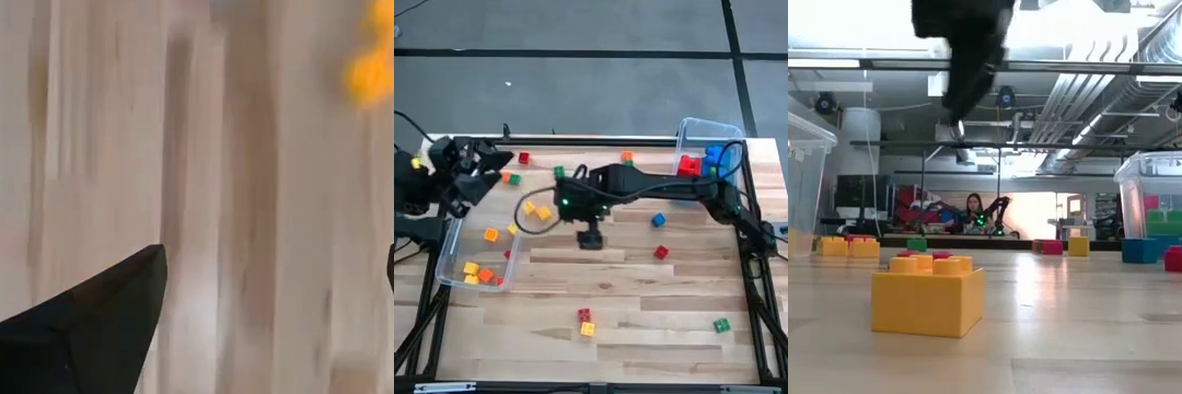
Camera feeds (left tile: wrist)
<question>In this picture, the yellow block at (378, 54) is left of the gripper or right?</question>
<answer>I'm going with right.</answer>
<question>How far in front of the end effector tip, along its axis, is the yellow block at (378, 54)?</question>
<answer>18.4 cm forward.</answer>
